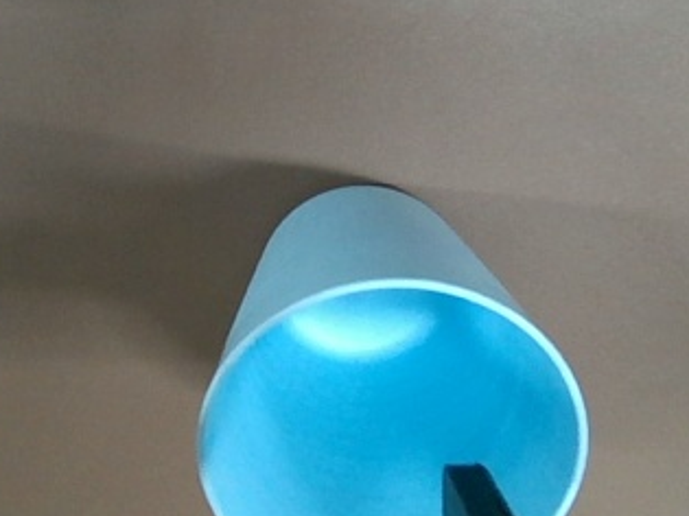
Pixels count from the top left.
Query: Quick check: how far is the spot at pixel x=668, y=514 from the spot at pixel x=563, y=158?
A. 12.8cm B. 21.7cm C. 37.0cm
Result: A
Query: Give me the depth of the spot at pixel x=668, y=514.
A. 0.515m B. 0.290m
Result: B
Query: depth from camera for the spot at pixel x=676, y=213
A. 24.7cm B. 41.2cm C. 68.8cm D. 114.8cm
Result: A
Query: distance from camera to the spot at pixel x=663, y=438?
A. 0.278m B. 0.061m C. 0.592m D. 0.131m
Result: A
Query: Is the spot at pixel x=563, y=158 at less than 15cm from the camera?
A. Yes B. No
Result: B
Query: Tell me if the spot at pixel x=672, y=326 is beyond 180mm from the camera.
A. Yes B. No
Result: A
